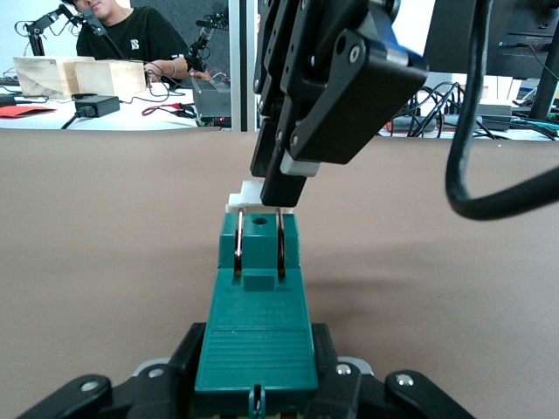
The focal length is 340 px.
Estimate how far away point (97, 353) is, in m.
0.157
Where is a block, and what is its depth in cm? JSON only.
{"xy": [109, 78], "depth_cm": 89.8}
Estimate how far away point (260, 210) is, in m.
0.195
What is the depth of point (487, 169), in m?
0.442
